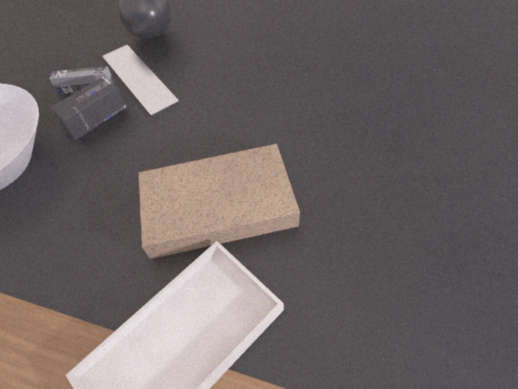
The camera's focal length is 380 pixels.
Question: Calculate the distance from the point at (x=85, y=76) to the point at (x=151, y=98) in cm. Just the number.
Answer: 7

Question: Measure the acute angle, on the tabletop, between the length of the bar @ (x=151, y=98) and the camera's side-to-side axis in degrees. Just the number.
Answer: 54

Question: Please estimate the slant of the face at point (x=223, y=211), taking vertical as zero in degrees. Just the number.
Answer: 90

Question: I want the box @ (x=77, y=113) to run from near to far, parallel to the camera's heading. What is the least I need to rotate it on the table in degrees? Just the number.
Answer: 48

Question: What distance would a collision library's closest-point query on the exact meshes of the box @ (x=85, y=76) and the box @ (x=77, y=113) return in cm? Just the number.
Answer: 1

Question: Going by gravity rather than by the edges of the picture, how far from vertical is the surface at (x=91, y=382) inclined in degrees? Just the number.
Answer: 90

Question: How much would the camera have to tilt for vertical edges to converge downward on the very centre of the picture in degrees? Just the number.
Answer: 34

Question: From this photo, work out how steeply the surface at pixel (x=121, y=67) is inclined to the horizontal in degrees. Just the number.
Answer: 0

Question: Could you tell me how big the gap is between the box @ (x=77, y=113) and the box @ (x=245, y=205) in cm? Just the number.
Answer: 10

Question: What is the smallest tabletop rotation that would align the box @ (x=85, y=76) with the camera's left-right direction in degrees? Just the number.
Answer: 3

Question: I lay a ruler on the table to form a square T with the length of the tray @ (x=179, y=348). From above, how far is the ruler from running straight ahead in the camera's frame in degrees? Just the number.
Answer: 45

